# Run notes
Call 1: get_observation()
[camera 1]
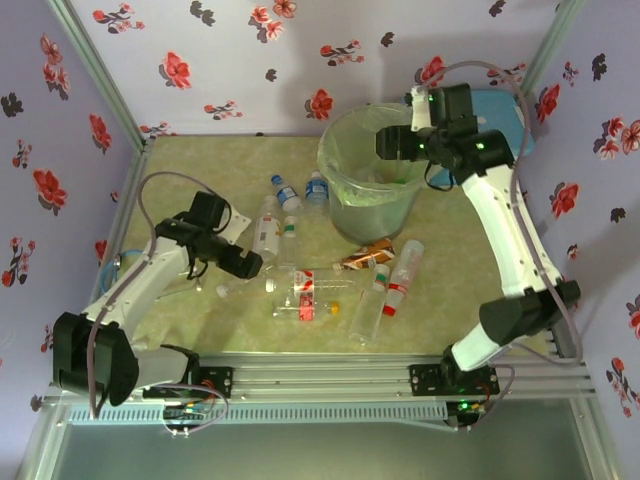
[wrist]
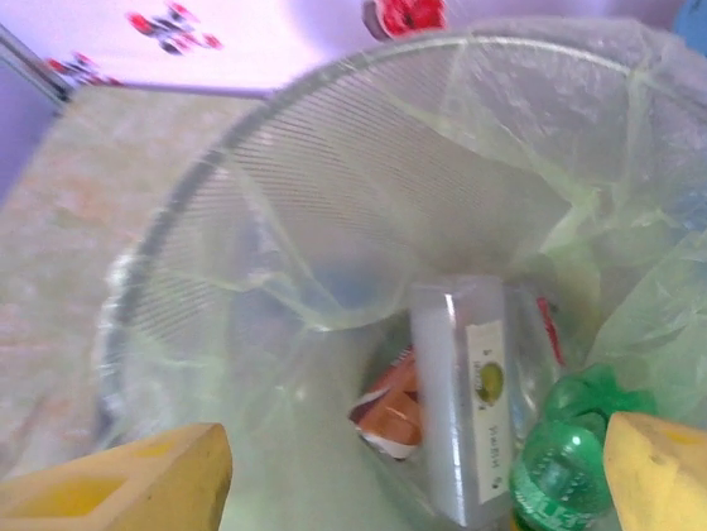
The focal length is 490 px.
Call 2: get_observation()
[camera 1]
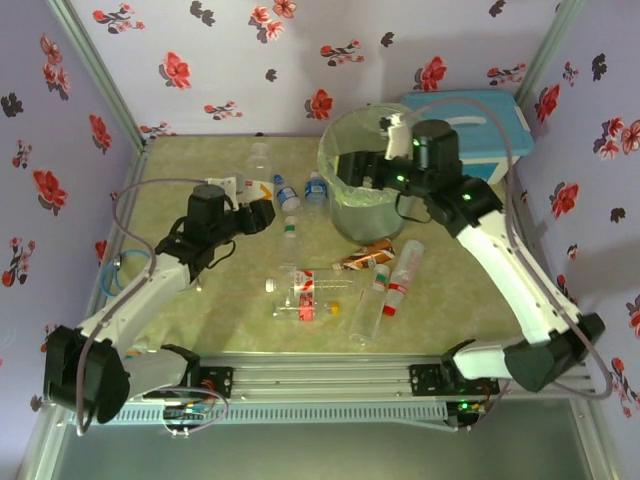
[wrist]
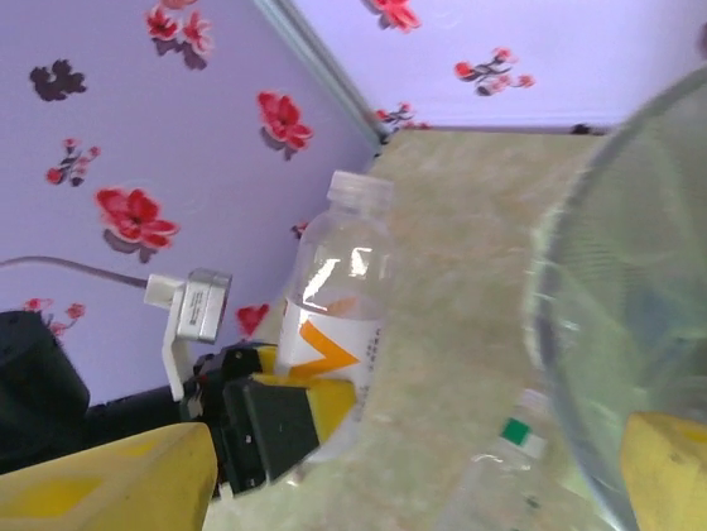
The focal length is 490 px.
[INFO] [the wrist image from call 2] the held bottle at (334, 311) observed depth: 301 millimetres
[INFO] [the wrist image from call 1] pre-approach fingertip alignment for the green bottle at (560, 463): 88 millimetres to the right, then 162 millimetres down
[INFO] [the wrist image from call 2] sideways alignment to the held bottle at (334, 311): 46 millimetres to the left
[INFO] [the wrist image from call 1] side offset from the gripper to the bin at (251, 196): 78 millimetres to the left
